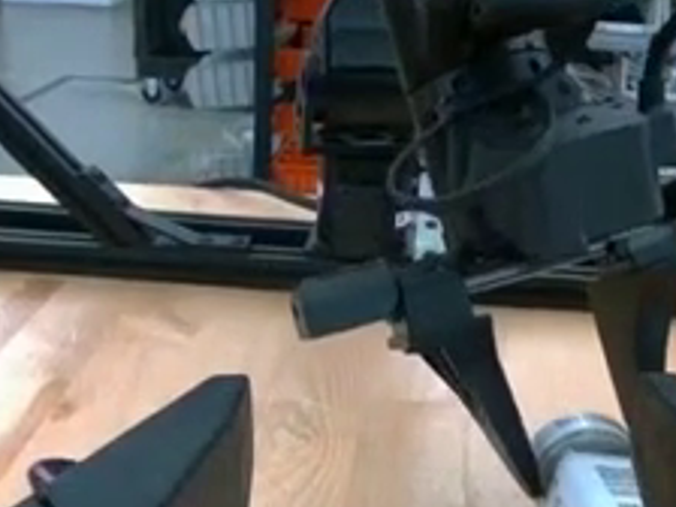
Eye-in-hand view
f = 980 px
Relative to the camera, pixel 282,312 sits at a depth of 552 millimetres.
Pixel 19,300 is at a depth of 553 millimetres.
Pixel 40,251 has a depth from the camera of 585 millimetres.
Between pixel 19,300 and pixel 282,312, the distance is 149 millimetres.
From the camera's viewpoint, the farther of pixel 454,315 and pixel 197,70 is pixel 197,70.
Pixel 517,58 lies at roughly 309 millimetres from the camera.
